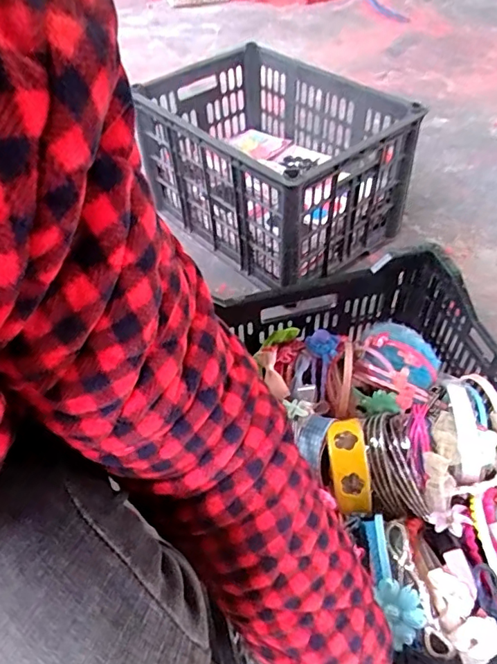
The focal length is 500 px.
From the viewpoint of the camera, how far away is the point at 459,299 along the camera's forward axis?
638 mm

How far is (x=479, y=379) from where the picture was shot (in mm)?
614

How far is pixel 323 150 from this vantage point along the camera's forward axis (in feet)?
3.756

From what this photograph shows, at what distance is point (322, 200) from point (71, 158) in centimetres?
77.8

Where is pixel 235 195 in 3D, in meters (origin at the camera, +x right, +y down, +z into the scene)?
(-0.023, -0.250, 0.908)

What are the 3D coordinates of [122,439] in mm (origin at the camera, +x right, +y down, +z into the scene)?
(-59, 50, 233)

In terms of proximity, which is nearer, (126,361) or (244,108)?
(126,361)

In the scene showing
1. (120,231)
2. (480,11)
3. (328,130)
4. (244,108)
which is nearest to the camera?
(120,231)

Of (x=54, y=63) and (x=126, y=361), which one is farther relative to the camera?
(x=126, y=361)

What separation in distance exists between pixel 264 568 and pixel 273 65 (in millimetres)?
1100

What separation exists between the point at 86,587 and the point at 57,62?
19.3 centimetres

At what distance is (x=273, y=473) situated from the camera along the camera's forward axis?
1.014 ft

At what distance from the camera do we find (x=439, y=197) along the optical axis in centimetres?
119.1

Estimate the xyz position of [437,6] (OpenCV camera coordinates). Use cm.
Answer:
(80.2, -137.7, 210.6)

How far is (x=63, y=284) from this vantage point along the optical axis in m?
0.173

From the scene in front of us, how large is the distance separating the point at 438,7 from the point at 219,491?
247.5cm

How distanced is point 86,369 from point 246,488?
0.141 meters

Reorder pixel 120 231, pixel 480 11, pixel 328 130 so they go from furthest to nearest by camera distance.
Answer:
pixel 480 11
pixel 328 130
pixel 120 231

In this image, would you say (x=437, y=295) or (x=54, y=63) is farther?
(x=437, y=295)

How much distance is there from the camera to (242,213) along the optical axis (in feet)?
3.038

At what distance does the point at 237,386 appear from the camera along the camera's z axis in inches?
11.11

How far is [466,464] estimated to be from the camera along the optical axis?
58.4 cm

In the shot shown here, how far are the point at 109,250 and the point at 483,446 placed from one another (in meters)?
0.535
